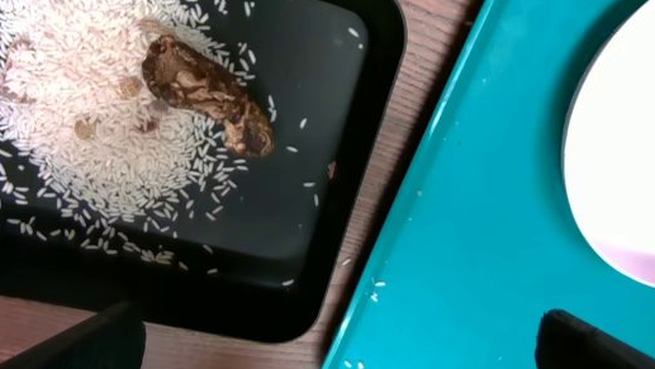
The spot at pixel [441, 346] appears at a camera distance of 276 millimetres.
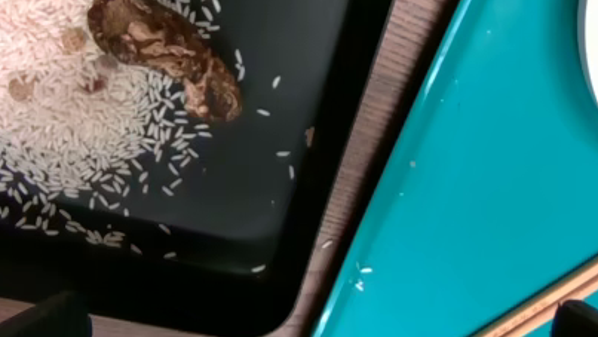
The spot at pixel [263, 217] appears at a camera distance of 246 millimetres.
